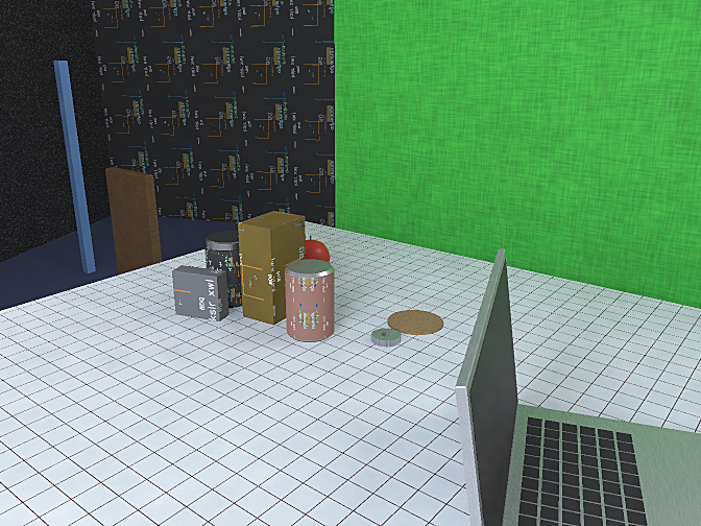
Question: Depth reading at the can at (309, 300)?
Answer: 92.3 cm

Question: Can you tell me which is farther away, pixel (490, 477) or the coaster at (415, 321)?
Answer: the coaster at (415, 321)

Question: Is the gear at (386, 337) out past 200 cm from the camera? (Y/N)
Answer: N

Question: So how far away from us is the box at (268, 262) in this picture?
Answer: 97.5 cm

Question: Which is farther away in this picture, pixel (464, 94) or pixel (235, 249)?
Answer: pixel (464, 94)

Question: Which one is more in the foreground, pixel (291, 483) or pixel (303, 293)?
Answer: pixel (291, 483)

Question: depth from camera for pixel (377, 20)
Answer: 150.5 cm

